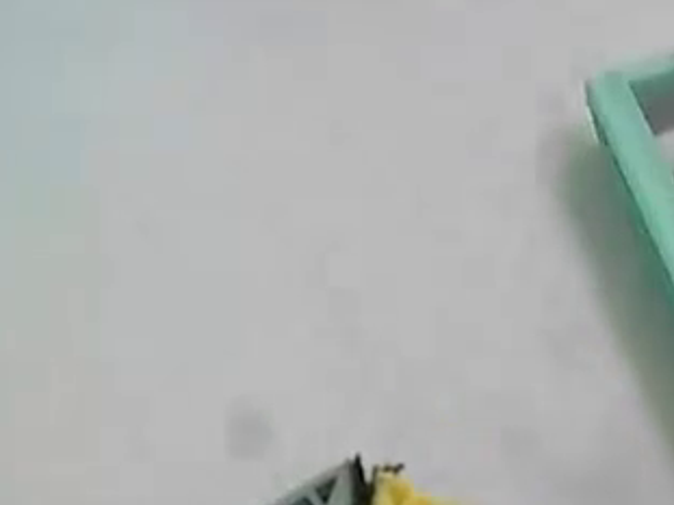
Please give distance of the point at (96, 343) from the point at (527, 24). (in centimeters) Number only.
16.8

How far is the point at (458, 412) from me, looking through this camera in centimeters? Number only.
23.8

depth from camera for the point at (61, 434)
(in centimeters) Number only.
28.0

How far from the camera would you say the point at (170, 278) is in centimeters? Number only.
30.5

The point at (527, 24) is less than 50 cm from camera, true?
yes

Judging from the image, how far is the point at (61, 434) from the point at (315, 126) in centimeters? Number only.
12.4

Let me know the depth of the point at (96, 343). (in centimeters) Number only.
29.8

